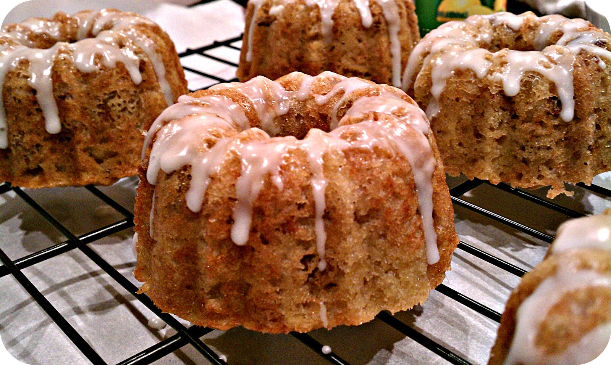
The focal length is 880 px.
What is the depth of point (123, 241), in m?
0.350
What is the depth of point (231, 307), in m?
0.273
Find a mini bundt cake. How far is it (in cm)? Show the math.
Position in the image: (291, 206)
Edge pixels: (137, 215), (447, 193)
Size in pixels = √((447 − 137)² + (215 − 193)²) = 311 px
Real size ≈ 9.6 cm
Depth = focal length × real size ÷ size in pixels = 880 × 9.6 ÷ 311 = 27.2 cm
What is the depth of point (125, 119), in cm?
34.9
